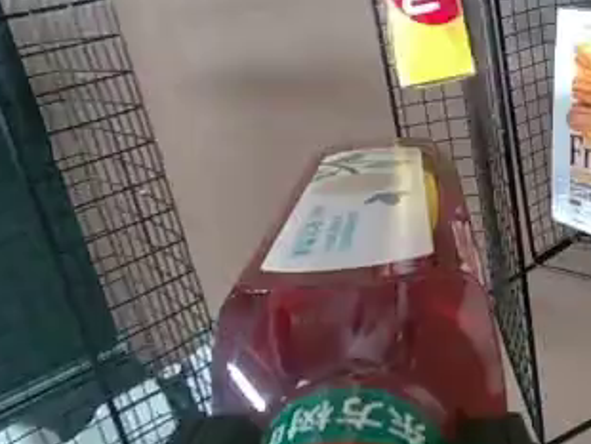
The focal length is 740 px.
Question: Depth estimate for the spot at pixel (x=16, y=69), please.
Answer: 1.660 m

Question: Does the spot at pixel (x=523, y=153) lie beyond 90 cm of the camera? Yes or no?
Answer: No

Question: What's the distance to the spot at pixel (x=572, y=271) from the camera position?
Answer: 0.588 m

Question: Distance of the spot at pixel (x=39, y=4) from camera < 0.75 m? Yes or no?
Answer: No

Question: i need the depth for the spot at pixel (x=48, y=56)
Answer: 1.501 m

